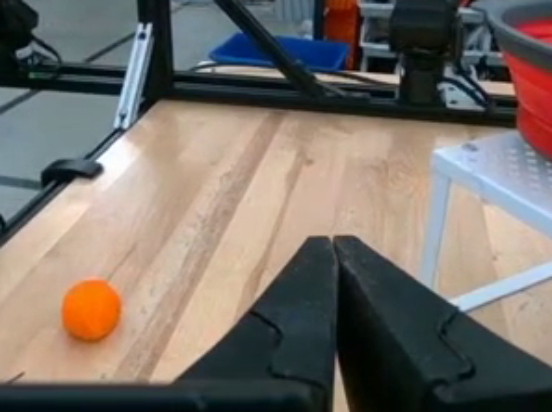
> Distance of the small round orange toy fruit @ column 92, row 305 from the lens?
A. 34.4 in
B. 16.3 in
B
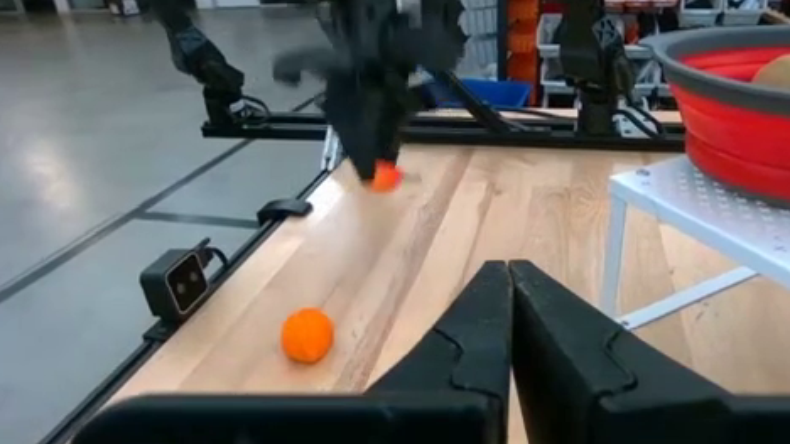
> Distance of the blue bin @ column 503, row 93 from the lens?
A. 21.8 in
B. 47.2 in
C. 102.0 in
C
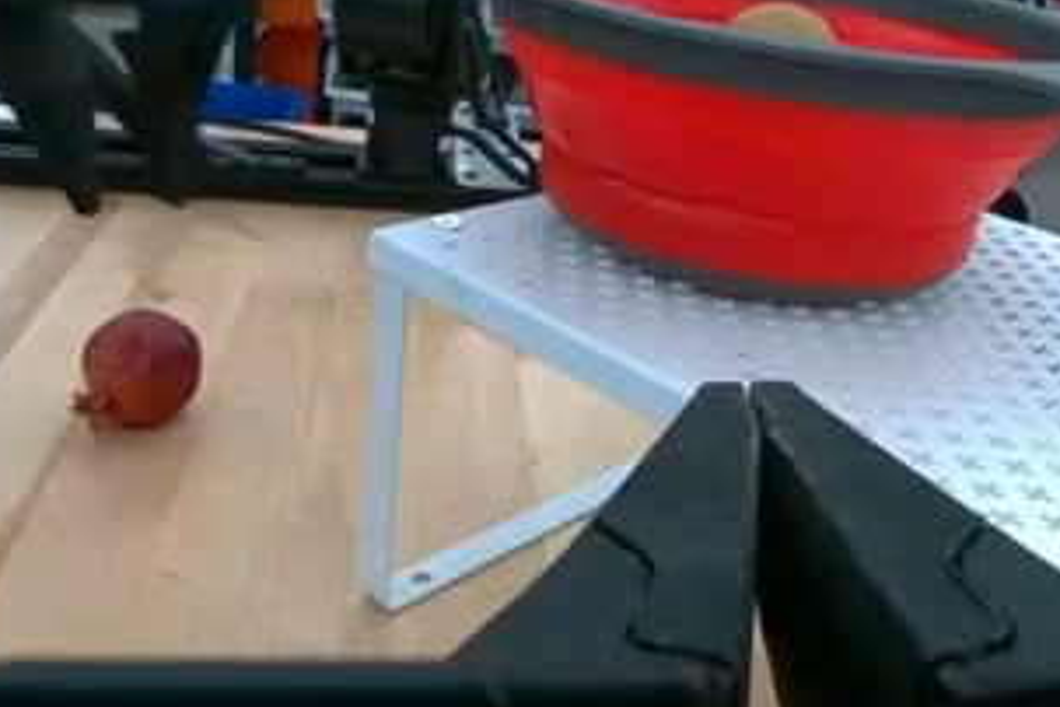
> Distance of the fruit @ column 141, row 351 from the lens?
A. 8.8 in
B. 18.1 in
B
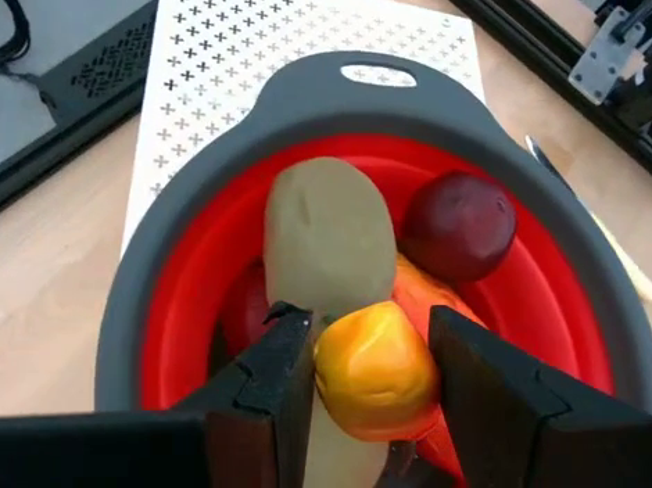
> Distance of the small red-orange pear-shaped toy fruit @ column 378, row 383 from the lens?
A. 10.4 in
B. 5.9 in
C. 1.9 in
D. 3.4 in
D
